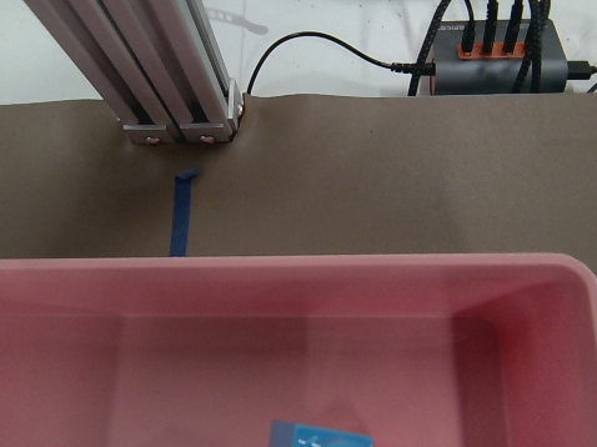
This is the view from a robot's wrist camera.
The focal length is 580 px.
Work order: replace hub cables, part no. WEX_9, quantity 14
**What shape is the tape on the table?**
It is a narrow, straight strip with a small bend at the top.

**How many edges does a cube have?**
Twelve edges

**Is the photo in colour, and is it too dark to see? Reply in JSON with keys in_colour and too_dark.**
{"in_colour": true, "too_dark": false}

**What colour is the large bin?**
Pink

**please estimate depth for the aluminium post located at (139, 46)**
25.4 centimeters

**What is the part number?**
WEX_9

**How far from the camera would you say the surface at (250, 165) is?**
34.4 centimeters

